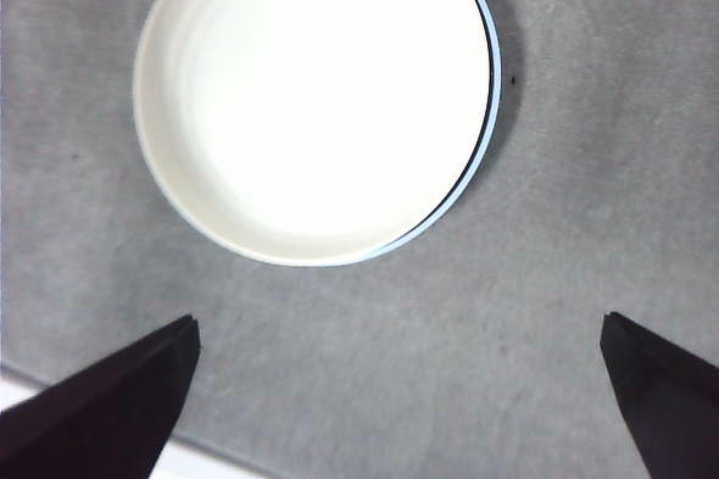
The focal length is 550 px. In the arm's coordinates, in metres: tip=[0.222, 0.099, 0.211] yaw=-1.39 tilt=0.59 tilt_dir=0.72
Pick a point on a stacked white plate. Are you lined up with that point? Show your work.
Stacked white plate: at (316, 81)
Going straight down, the gripper lands at: (510, 299)
Gap right in the picture ~ -0.112 m
Gap up in the picture ~ 0.127 m
Picture right, in the arm's axes = (cos(yaw), sin(yaw)) = (cos(-1.39), sin(-1.39)) = (0.180, -0.984)
Picture up, in the arm's axes = (-sin(yaw), cos(yaw)) = (0.984, 0.180)
Move = gap right * picture right + gap up * picture up = -0.112 * (0.180, -0.984) + 0.127 * (0.984, 0.180) = (0.105, 0.133) m
Goal = tip + move = (0.222, 0.099) + (0.105, 0.133) = (0.327, 0.232) m
Distance to move = sqrt(0.105**2 + 0.133**2) = 0.169 m
Lined up (within 0.02 m)? 0.169 >= 0.02, so no
